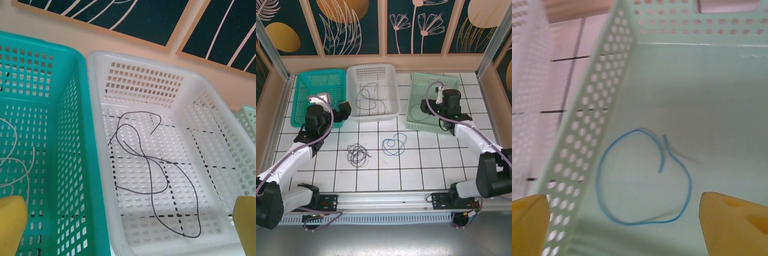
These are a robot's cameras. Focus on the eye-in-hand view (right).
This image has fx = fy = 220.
Measured left/right from the fingertips, the pale green basket at pixel (675,19) sits seven centimetres to the right.
Projected onto the approach axis, the distance from the fingertips to the pale green basket at pixel (675,19) comes to twenty-five centimetres.
